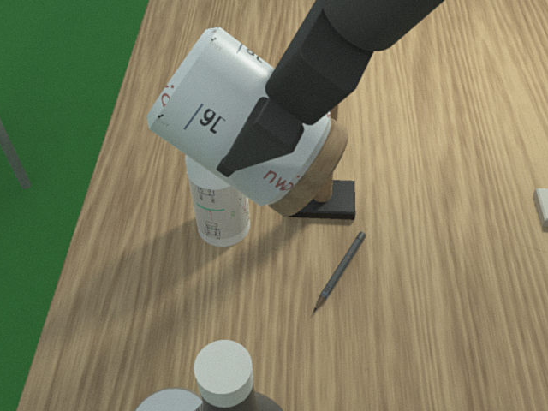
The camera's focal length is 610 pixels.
> Depth of the jar at x=219, y=114 from the viewer?
about 36.4 centimeters
> Please tell me the depth of the pencil at x=340, y=270 as seen from the camera.
about 70.1 centimeters
> Give me the range from the camera to pixel x=21, y=331.
about 140.7 centimeters
> Pick the farther one: pixel x=199, y=179 or pixel x=98, y=99.
pixel x=98, y=99
> whether pixel x=382, y=3 is farther from the viewer than pixel x=212, y=229
True or false?
false
> Checking: how far is pixel x=292, y=15 from my camera right now?
about 106.1 centimeters
> Tell me the distance between the pencil at x=340, y=270 and the jar at x=219, y=114.
about 37.7 centimeters
